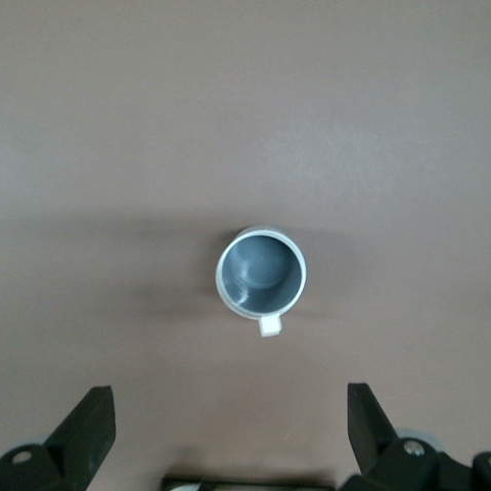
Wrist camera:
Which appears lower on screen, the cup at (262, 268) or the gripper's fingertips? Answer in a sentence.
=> In the picture, the gripper's fingertips appear lower than the cup at (262, 268).
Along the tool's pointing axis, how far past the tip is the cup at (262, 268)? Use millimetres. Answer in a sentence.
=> In the pointing direction, the distance still to close between the jaws and the cup at (262, 268) is 292 millimetres.
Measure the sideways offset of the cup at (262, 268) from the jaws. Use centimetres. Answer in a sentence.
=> The left-right offset of the cup at (262, 268) with respect to the end effector is 1.9 centimetres to the right.
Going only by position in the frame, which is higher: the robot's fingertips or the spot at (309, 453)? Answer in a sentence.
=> The robot's fingertips are higher in the frame.
